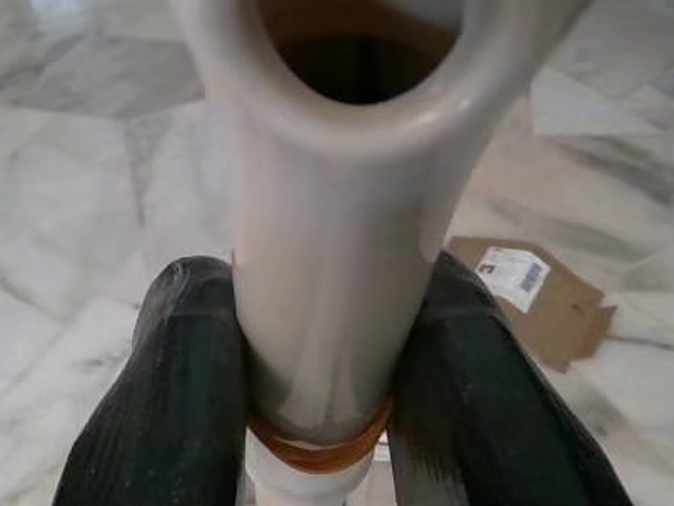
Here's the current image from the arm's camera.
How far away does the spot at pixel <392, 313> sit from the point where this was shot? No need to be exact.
It's roughly 7 cm from the lens.
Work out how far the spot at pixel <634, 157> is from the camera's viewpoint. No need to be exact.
The depth is 119 cm.
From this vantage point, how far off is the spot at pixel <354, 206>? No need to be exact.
Around 6 cm.
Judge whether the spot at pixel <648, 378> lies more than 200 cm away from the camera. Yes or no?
no
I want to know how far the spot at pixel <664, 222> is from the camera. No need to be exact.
About 109 cm from the camera.
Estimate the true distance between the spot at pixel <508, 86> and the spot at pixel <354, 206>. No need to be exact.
Straight line: 2 cm.
